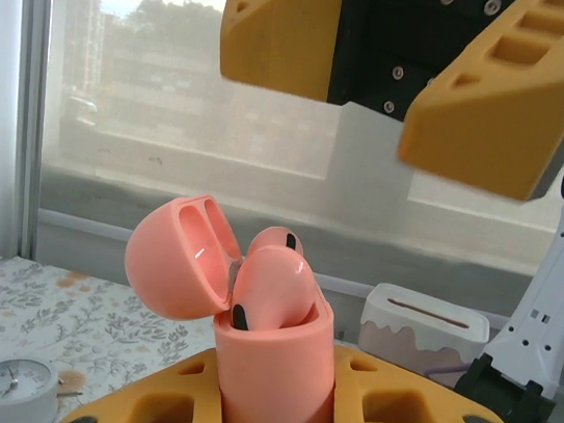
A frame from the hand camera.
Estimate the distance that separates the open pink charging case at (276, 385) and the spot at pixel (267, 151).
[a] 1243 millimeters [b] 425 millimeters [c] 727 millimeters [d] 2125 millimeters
[c]
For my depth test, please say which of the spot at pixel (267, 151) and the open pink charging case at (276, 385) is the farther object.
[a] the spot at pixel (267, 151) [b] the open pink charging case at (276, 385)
[a]
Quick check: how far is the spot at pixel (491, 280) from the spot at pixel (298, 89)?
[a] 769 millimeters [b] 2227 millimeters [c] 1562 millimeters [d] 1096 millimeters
[a]
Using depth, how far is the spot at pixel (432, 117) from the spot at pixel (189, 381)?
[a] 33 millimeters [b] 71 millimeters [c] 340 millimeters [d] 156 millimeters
[b]
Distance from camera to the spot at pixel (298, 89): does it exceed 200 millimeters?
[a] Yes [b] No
[b]
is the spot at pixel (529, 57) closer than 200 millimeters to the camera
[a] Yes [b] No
[a]
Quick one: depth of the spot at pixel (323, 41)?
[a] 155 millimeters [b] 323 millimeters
[a]
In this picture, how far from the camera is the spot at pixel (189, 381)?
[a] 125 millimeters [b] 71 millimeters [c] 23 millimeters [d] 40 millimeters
[b]
